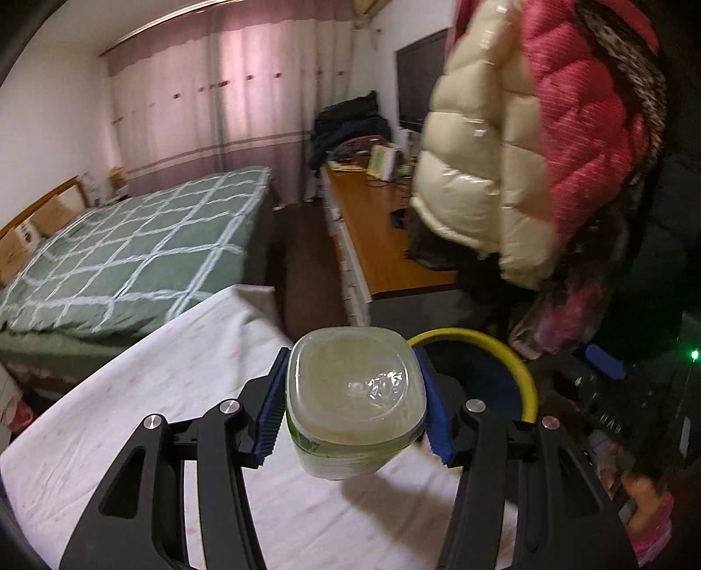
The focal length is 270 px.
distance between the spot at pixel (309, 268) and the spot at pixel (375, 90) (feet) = 6.2
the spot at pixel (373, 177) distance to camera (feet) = 5.2
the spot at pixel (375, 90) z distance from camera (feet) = 7.0
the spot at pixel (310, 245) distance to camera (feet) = 7.3
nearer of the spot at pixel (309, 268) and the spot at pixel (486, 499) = spot at pixel (486, 499)
